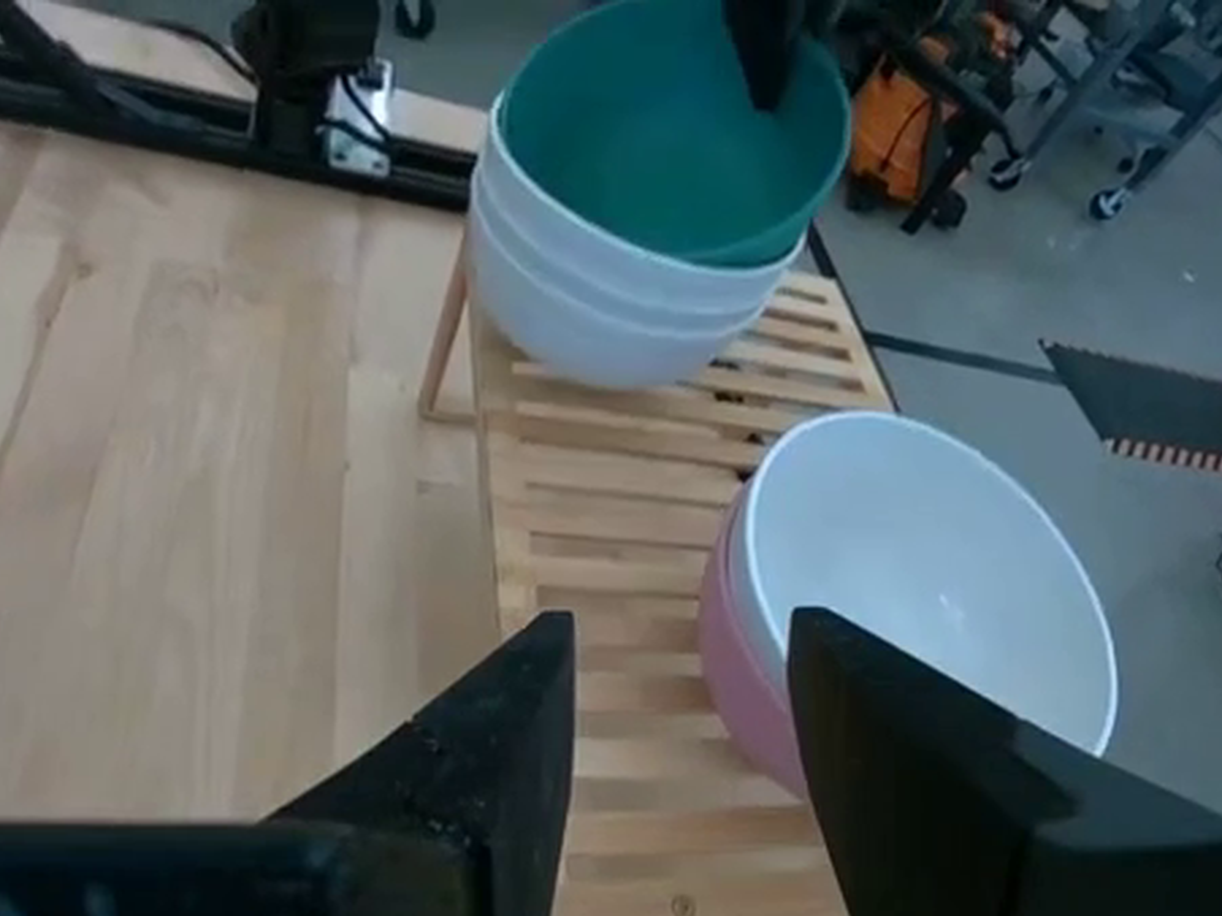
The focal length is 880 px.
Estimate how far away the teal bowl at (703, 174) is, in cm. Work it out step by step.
Physical size ≈ 15.5 cm
Edges: (529, 59), (830, 188)
Size in the image = √((830 - 529)² + (188 - 59)²) = 327 px
Depth = focal length × physical size / size in the image = 880 × 15.5 / 327 = 41.7 cm
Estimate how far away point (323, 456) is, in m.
0.570
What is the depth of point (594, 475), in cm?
40.9
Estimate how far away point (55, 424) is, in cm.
51.9
